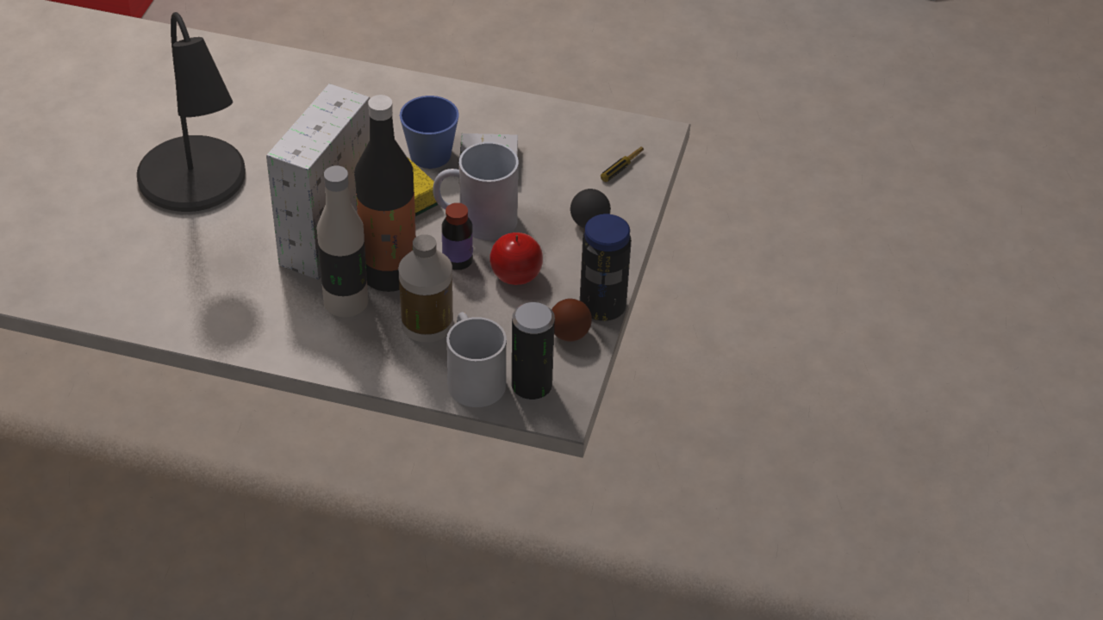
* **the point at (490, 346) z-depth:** 8.0 ft
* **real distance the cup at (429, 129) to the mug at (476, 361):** 1.7 ft
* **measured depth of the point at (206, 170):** 8.8 ft
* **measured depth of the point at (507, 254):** 8.3 ft
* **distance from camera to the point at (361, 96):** 8.2 ft
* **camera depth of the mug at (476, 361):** 7.7 ft
